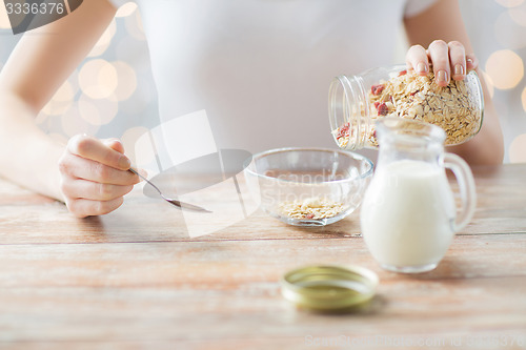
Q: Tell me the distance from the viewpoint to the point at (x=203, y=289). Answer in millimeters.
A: Approximately 769 millimeters.
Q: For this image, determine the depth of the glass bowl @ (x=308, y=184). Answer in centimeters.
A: Estimated at 91.9 centimeters.
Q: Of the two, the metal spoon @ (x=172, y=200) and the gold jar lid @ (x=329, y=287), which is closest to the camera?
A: The gold jar lid is closer to the camera.
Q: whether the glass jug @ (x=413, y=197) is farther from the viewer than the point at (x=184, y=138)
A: No
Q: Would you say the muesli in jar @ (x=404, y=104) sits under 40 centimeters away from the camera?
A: No
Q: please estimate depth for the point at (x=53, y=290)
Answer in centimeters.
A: 77.0 centimeters.
